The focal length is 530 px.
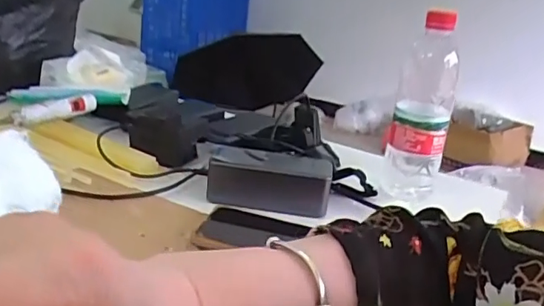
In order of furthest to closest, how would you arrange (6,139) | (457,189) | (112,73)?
(112,73) > (457,189) > (6,139)

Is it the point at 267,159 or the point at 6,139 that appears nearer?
the point at 6,139

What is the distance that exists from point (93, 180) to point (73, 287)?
0.476m

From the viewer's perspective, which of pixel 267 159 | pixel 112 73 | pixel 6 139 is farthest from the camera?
pixel 112 73

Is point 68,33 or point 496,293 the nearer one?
point 496,293

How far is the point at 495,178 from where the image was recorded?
2330mm

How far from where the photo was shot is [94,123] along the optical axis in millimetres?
821

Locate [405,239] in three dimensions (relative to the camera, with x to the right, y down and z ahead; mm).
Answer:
(73, 47, 291)

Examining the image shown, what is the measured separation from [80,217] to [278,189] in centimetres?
20.0

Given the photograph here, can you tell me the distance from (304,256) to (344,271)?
0.021 meters

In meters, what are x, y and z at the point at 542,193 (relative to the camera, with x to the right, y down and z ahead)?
(1.296, 0.195, 2.561)

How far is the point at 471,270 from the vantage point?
27.5cm

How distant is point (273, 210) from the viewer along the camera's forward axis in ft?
1.879

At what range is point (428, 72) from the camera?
61.0 cm

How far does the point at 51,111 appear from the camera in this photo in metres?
0.686

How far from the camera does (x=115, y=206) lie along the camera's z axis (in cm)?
52.8

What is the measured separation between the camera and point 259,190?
56.2 cm

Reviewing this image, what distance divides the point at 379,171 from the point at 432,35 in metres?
0.175

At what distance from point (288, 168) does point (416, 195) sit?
0.173 meters

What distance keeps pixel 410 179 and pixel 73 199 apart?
377 mm

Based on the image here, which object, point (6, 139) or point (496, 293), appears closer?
point (496, 293)

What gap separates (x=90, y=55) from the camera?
36.55 inches

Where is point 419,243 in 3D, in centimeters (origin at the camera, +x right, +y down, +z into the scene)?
(7.8, 4.8, 28.2)
